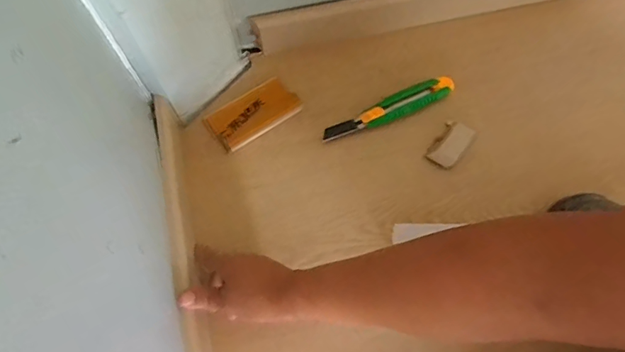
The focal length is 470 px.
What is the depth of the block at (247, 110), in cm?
66.4
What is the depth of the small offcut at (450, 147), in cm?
65.3
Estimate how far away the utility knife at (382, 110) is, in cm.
67.1
